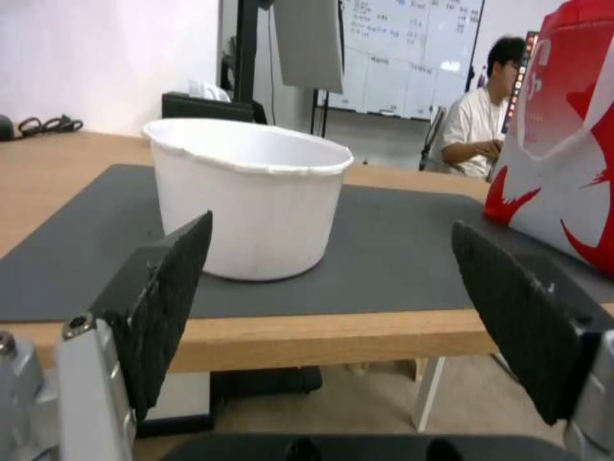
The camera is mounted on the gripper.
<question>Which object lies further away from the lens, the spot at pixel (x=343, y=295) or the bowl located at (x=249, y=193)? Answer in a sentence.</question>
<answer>Checking the spot at pixel (x=343, y=295) against the bowl located at (x=249, y=193), the farther from the camera turns out to be the spot at pixel (x=343, y=295).</answer>
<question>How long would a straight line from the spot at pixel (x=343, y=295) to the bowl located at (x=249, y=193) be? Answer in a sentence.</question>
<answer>In the real scene, the spot at pixel (x=343, y=295) and the bowl located at (x=249, y=193) are separated by 5.0 inches, point to point.</answer>
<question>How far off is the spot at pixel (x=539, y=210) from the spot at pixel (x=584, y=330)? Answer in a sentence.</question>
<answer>The segment joining the spot at pixel (x=584, y=330) and the spot at pixel (x=539, y=210) has a length of 21.3 inches.</answer>
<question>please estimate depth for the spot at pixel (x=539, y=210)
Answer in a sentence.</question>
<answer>Seen from the camera, the spot at pixel (x=539, y=210) lies at a depth of 20.0 inches.</answer>
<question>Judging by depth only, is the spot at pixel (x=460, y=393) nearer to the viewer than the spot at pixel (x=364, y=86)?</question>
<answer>Yep</answer>
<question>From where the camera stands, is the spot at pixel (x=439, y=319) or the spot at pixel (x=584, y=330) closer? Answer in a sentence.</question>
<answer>Between the spot at pixel (x=439, y=319) and the spot at pixel (x=584, y=330), the one that comes first in depth is the spot at pixel (x=584, y=330).</answer>
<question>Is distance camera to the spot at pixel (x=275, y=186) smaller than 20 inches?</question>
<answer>Yep</answer>
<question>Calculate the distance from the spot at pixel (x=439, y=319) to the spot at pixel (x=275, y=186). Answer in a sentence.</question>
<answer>The actual distance between the spot at pixel (x=439, y=319) and the spot at pixel (x=275, y=186) is close to 7.8 inches.</answer>
